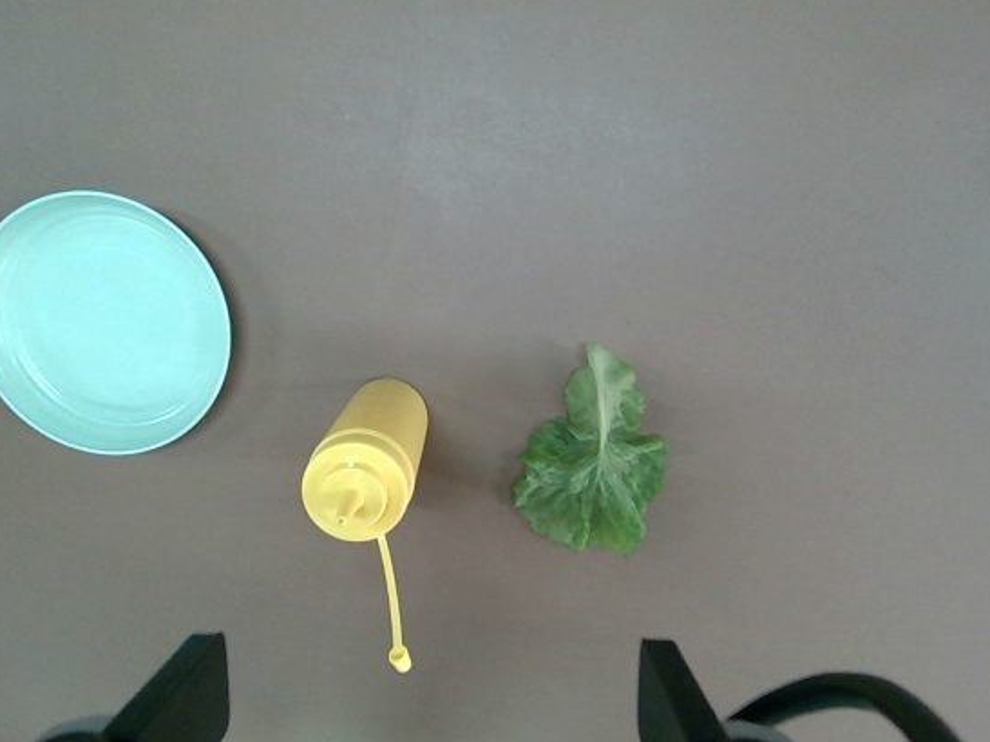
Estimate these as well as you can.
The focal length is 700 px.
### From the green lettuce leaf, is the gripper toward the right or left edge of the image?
left

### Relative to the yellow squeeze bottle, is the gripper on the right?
yes

